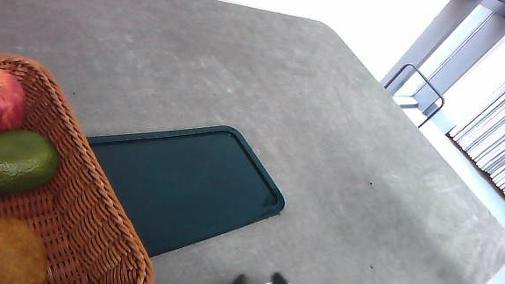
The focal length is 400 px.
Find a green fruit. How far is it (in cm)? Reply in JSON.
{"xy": [15, 162], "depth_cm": 34.5}
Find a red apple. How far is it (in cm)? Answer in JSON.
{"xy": [0, 103], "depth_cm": 35.4}
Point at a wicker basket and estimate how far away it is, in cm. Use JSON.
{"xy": [101, 268], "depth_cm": 35.7}
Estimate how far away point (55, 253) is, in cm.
36.3
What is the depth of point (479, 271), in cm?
74.6
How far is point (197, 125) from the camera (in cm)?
58.9
